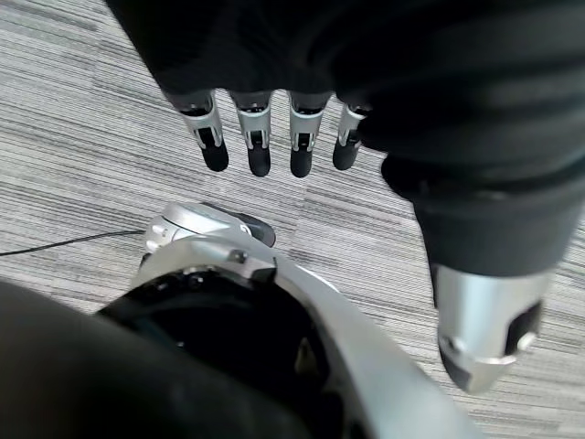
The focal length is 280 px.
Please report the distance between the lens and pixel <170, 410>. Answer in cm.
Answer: About 5.2 centimeters from the camera.
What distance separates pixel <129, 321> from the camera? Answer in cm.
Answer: The camera is 8.2 centimeters from pixel <129, 321>.
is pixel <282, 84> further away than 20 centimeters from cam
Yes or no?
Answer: No
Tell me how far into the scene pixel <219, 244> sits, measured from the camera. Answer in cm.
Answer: It's 16.7 centimeters away.
